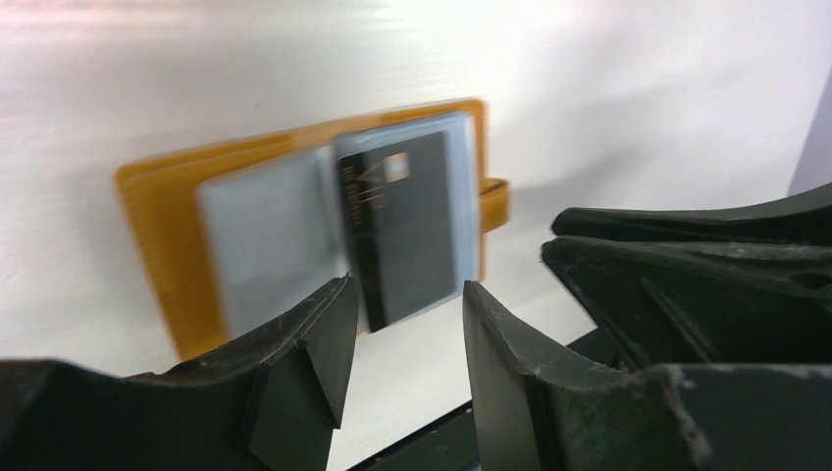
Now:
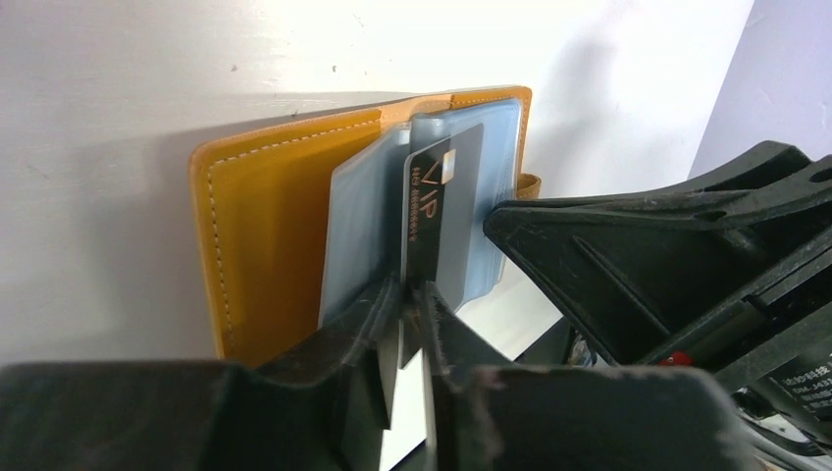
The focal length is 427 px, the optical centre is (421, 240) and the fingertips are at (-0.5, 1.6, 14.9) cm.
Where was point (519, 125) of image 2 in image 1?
[470, 134]
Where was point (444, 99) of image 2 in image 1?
[373, 119]
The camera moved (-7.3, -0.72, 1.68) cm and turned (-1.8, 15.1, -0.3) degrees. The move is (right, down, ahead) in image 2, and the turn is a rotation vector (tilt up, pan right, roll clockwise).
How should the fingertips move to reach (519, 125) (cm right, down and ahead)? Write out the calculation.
Same point in image 1: (470, 134)
Lens distortion: small
Corrected for the turn = (470, 134) rotated by (1.8, -15.1, 0.3) degrees = (357, 119)
Disparity in x = 357 - 519 = -162 px
Pixels from centre = 357 - 421 = -64 px
Depth = (focal length * move right - pixels from centre * move ahead) / disparity = (427 * (-7.3) - (-64) * 1.68) / (-162) = (-3117.1 - (-107.52)) / (-162) = -3009.58 / (-162) = 18.6 cm
Right of the camera = (x - centre x) * depth / focal length = (519 - 421) * 18.6 / 427 = 4.3 cm
Down from the camera = (y - centre y) * depth / focal length = (125 - 240) * 18.6 / 427 = -5.0 cm
From the fingertips = (right, down, depth) - fingertips = (4.3, -5.0, 18.6) - (-0.5, 1.6, 14.9) = (4.8, -6.6, 3.7) cm
Between the fingers? no
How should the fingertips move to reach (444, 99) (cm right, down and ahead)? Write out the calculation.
Same point in image 1: (373, 119)
Lens distortion: small
Corrected for the turn = (373, 119) rotated by (1.8, -15.1, 0.3) degrees = (252, 95)
Disparity in x = 252 - 444 = -192 px
Pixels from centre = 252 - 421 = -169 px
Depth = (focal length * move right - pixels from centre * move ahead) / disparity = (427 * (-7.3) - (-169) * 1.68) / (-192) = (-3117.1 - (-283.92)) / (-192) = -2833.18 / (-192) = 14.8 cm
Right of the camera = (x - centre x) * depth / focal length = (444 - 421) * 14.8 / 427 = 0.8 cm
Down from the camera = (y - centre y) * depth / focal length = (99 - 240) * 14.8 / 427 = -4.9 cm
From the fingertips = (right, down, depth) - fingertips = (0.8, -4.9, 14.8) - (-0.5, 1.6, 14.9) = (1.3, -6.5, -0.1) cm
Between the fingers? no
